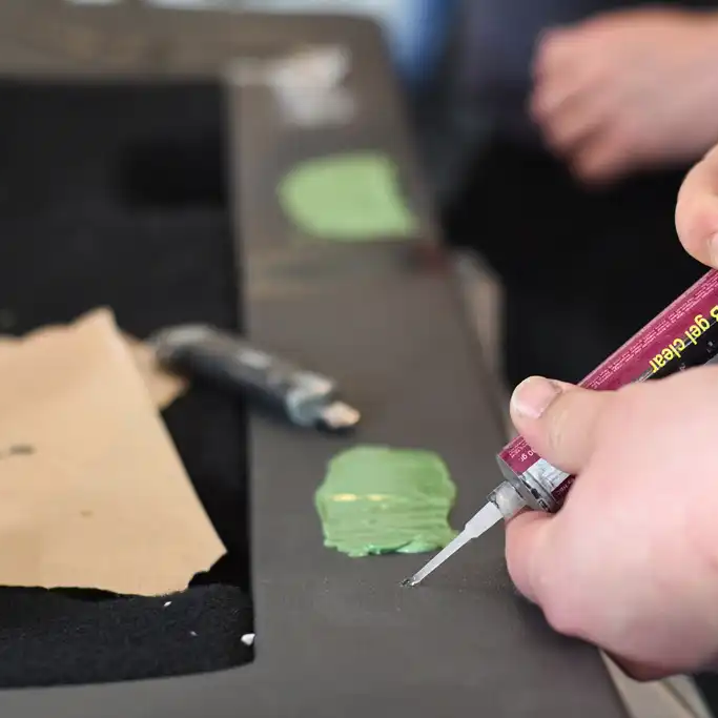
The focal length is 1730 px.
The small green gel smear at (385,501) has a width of 4.2 centimeters.
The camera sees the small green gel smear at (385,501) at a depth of 52.0 centimeters.
